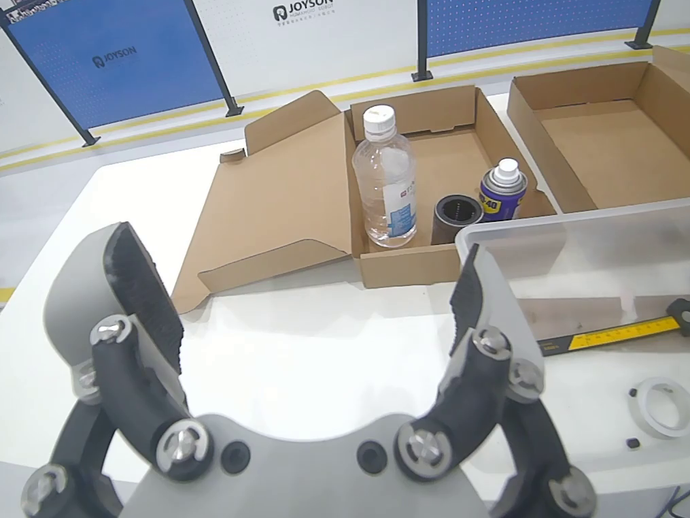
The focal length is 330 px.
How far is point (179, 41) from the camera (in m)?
2.353
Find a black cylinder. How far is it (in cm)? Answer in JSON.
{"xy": [453, 212], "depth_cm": 37.3}
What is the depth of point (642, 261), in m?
0.325
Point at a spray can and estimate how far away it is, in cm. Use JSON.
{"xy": [504, 184], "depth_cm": 32.9}
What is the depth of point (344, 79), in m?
2.504
